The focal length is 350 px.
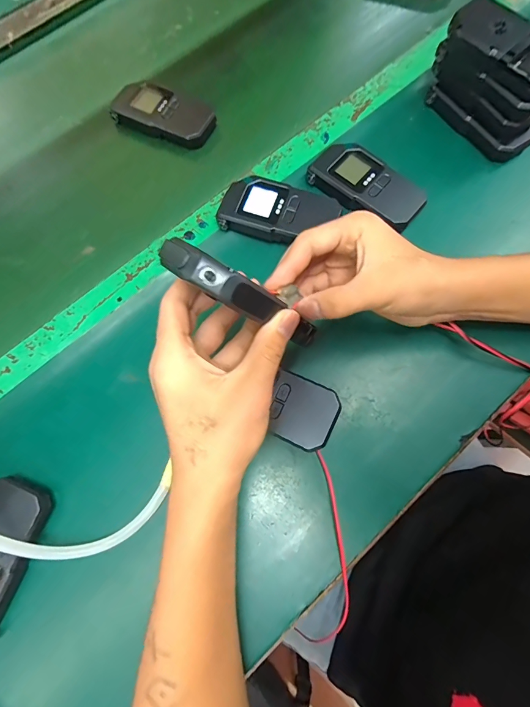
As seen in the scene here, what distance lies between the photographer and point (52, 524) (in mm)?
294

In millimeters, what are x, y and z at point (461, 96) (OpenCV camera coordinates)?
(208, -271, 373)

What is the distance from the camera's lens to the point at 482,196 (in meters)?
0.371

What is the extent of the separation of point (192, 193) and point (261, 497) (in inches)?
13.08

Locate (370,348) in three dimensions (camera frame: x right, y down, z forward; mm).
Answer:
(99, -4, 332)

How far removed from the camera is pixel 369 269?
24.8cm

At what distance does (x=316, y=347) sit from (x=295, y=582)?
196 millimetres

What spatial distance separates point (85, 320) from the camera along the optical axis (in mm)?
349

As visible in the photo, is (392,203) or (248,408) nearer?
(248,408)

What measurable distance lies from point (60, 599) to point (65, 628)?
0.024 metres

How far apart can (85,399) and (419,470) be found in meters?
0.308

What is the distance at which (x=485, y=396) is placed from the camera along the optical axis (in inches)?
12.66

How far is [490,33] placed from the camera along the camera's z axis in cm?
32.7

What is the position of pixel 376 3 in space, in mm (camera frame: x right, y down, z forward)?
(147, -462, 468)

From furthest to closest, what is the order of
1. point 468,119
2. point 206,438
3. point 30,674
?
point 468,119
point 30,674
point 206,438

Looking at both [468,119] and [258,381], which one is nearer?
[258,381]

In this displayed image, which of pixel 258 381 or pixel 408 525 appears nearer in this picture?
pixel 258 381

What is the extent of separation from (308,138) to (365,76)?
0.196 m

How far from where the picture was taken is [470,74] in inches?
13.82

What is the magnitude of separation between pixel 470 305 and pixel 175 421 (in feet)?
0.769

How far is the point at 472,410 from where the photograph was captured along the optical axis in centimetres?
31.6

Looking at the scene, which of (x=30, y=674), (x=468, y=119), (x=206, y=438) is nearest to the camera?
(x=206, y=438)

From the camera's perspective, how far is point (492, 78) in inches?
13.29
